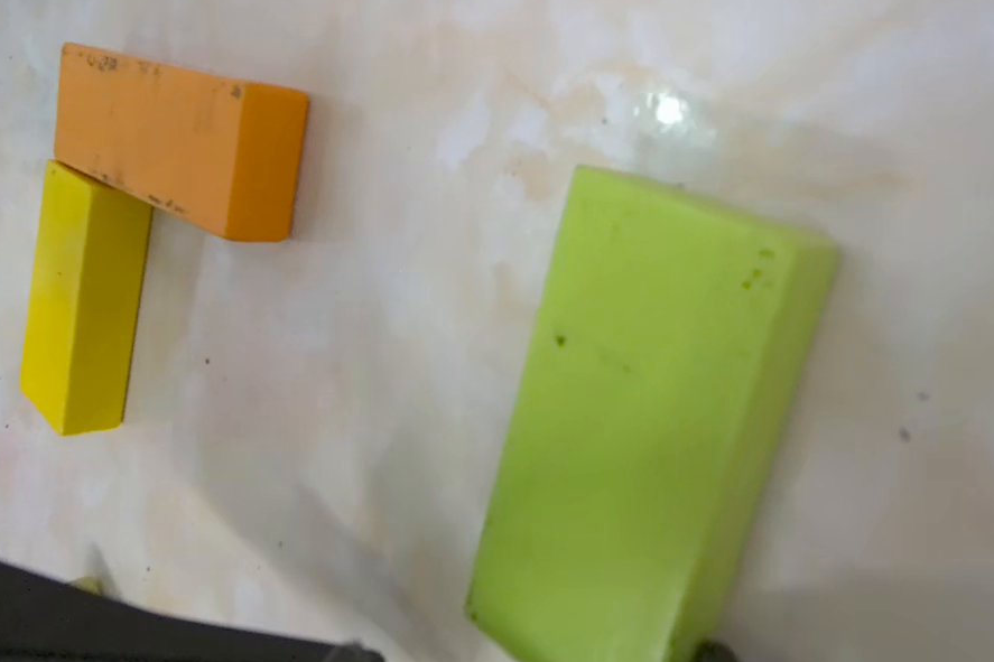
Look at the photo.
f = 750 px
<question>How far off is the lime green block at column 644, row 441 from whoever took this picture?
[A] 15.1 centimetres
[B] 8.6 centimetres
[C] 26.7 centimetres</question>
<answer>B</answer>
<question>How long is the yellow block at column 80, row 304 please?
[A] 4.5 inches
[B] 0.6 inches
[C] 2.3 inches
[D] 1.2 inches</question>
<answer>C</answer>
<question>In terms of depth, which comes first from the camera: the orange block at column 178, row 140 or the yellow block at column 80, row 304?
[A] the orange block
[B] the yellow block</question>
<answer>A</answer>
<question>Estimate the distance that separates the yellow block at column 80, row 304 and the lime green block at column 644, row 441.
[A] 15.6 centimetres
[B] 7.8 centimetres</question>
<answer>A</answer>
